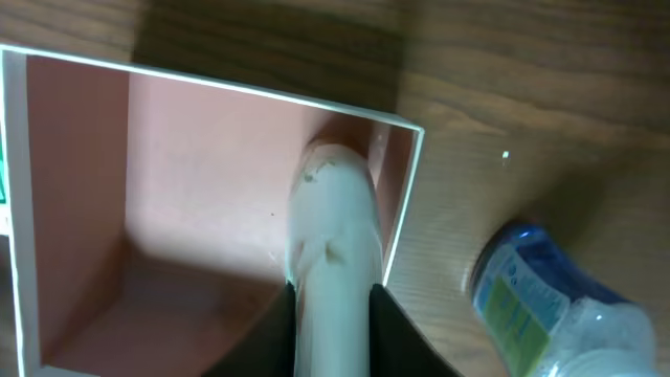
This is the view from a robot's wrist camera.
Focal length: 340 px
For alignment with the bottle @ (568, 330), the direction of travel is right.
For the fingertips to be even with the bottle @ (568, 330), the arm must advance 49 mm.
